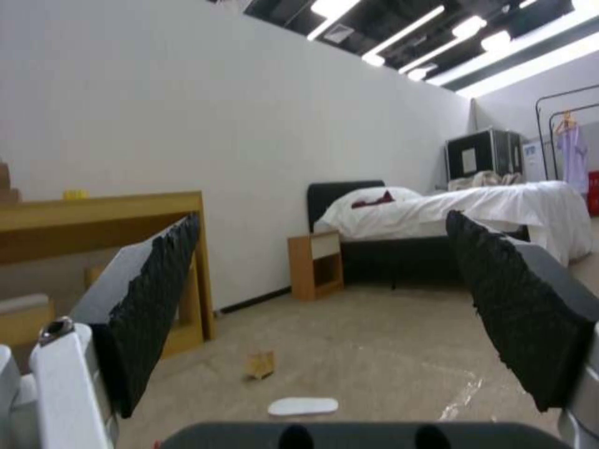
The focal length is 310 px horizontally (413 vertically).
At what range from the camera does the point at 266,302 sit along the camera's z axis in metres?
2.818

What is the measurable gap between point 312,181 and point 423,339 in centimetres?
204.9

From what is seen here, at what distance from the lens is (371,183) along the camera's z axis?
4.034m

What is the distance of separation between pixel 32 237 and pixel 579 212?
394.5 centimetres

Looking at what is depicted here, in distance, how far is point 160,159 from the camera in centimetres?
238.4

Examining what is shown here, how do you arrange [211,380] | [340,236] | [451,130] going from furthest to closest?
[451,130], [340,236], [211,380]

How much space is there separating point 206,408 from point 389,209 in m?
1.894

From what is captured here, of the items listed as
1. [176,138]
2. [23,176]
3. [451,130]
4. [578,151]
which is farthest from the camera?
[451,130]

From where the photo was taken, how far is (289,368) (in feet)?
4.824

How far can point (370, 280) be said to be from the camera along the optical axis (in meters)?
2.991

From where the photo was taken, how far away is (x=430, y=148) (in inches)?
201.34

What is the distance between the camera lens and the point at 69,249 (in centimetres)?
191.8

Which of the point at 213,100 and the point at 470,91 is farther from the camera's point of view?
the point at 470,91

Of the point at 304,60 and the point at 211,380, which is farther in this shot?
the point at 304,60

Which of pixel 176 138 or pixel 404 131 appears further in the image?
pixel 404 131

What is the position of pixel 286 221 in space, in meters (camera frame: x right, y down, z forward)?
(-0.132, -0.016, 3.099)

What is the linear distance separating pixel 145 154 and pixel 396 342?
2037 millimetres

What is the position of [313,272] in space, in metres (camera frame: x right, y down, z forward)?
(0.120, 0.314, 2.617)

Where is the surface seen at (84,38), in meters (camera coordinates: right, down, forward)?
(-1.522, -0.981, 2.136)

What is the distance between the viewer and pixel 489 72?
6.143 metres

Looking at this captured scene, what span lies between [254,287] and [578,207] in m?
2.855

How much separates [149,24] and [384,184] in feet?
10.067

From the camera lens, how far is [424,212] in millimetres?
2314
